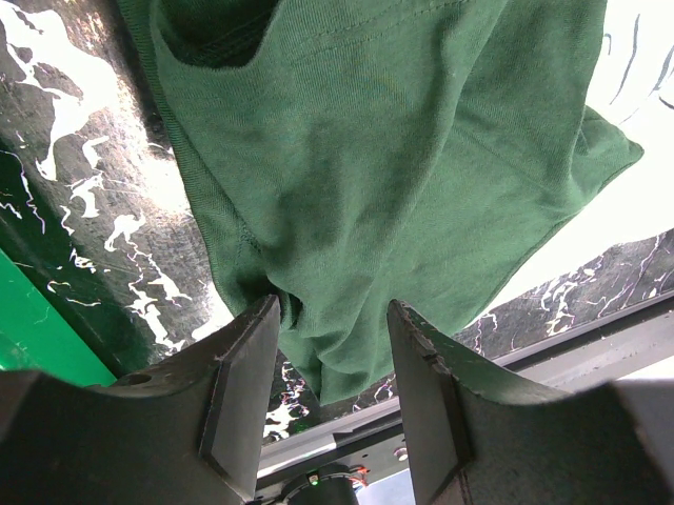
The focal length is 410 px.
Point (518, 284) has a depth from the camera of 29.6 cm.
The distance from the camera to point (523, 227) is 23.4 cm.
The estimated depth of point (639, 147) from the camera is 20.8 cm.
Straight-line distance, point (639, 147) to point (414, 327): 18.0 cm.
